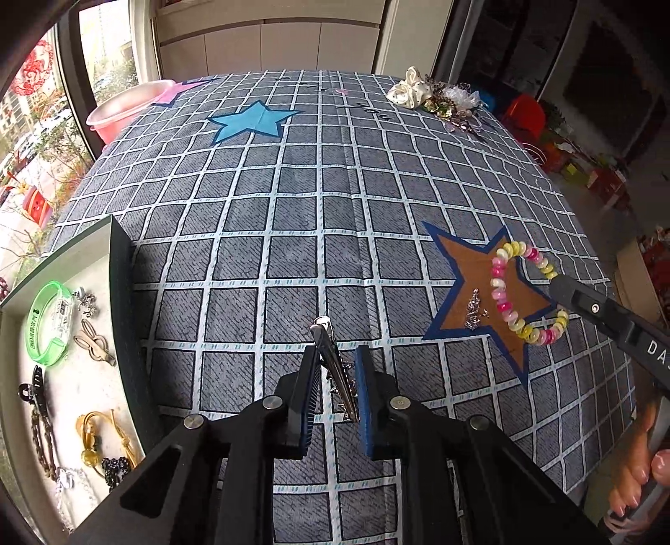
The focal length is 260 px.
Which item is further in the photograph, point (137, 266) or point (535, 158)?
point (535, 158)

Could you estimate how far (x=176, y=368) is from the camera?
0.133m

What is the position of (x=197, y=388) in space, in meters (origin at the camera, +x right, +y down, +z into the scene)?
(-0.084, 0.061, 0.130)

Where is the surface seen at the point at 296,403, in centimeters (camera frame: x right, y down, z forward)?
(-1.4, 3.9, 7.9)

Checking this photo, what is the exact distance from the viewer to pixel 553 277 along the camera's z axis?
129mm

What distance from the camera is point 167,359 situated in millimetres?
135

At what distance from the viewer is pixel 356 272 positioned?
0.180 metres

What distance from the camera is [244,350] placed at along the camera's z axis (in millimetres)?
146

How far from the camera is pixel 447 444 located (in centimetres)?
6.2

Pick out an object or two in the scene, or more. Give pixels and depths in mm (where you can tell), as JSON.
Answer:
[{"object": "small silver trinket", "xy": [474, 310], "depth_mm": 176}, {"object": "brown star", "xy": [469, 264], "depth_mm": 197}, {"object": "gold cord", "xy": [96, 436]}, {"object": "green bangle", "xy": [46, 323]}, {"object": "pink basin", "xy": [126, 109]}, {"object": "silver hair clip", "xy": [331, 356], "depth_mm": 127}]

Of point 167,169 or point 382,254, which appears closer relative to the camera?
point 382,254

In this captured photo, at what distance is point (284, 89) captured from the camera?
1.103 feet

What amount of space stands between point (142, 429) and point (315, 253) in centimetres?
16.0

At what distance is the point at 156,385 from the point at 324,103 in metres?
0.394

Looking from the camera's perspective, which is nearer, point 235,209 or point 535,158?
point 235,209

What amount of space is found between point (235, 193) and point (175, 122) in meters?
0.234

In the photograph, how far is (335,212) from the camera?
203mm

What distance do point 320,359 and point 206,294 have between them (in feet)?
0.299
